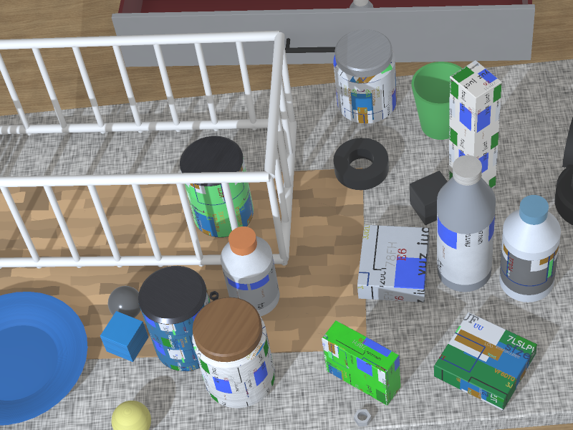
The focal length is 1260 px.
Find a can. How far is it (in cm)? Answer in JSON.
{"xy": [213, 194], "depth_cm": 144.2}
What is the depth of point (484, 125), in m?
1.412
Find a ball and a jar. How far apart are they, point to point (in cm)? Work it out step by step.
Ball: at (124, 301), depth ≈ 143.0 cm
Jar: at (365, 76), depth ≈ 152.7 cm
Gap in the image plane ≈ 38.7 cm
Depth gap = 152.7 − 143.0 = 9.7 cm
Distance = √(gap in the image plane² + depth gap²) = √(38.7² + 9.7²) = 39.9 cm
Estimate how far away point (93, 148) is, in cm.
162.1
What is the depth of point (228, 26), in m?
2.511
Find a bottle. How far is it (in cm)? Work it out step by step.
Position in the image: (250, 269)
Edge pixels: (224, 276), (274, 266)
Span in pixels = √((274 − 224)² + (276 − 266)²) = 51 px
Real span ≈ 5.6 cm
Distance = focal length × real span ÷ span in pixels = 1260 × 5.6 ÷ 51 = 138.4 cm
